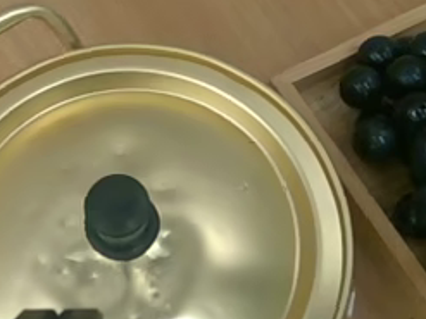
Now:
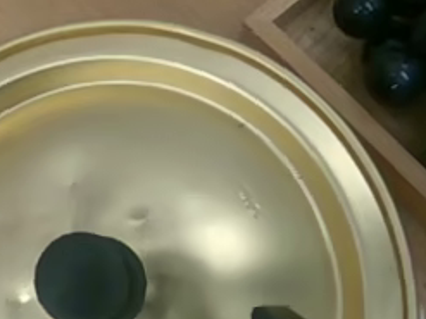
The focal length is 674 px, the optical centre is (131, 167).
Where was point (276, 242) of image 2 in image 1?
[260, 232]
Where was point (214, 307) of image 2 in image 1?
[204, 262]
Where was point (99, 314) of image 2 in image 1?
[122, 234]
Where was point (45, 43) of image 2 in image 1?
[122, 54]
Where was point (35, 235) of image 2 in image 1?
[85, 183]
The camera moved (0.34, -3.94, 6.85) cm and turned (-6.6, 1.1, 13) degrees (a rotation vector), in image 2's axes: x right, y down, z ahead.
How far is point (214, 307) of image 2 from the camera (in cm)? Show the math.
In image 1: (204, 262)
Lens distortion: small
Corrected for the turn = (204, 262) rotated by (6.6, -1.1, -13) degrees = (201, 167)
Disparity in y = 167 - 307 = -140 px
Pixels from centre = 167 - 167 = 0 px
Depth = (focal length * move down - pixels from centre * move ahead) / disparity = (674 * (-3.94) - 0 * 6.85) / (-140) = (-2655.56 - 0) / (-140) = -2655.56 / (-140) = 19.0 cm
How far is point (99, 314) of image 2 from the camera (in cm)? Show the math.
In image 1: (122, 234)
Lens distortion: small
Corrected for the turn = (122, 234) rotated by (6.6, -1.1, -13) degrees = (116, 159)
Disparity in y = 159 - 314 = -155 px
Pixels from centre = 159 - 167 = -8 px
Depth = (focal length * move down - pixels from centre * move ahead) / disparity = (674 * (-3.94) - (-8) * 6.85) / (-155) = (-2655.56 - (-54.8)) / (-155) = -2600.76 / (-155) = 16.8 cm
